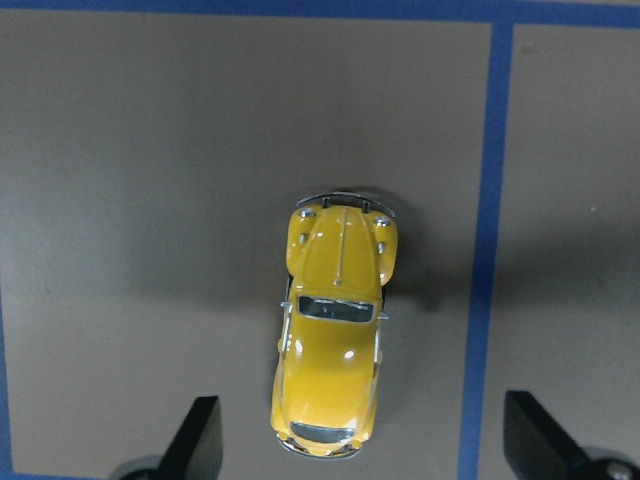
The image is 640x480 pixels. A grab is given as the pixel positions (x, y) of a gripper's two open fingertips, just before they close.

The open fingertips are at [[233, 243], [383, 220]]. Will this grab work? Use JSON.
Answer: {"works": false, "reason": "finger_hits_object"}

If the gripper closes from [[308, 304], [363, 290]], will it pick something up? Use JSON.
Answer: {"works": false, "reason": "too_narrow"}

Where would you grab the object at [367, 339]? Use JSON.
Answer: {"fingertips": [[260, 327], [401, 342]]}

